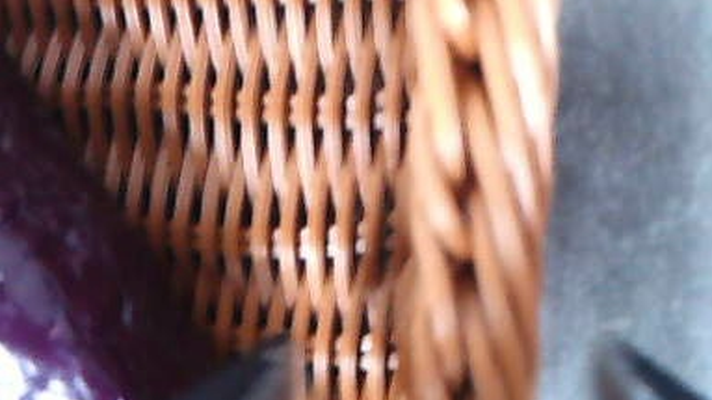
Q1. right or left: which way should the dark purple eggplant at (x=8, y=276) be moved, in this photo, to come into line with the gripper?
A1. Right.

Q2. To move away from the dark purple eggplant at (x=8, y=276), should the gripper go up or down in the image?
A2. Down.

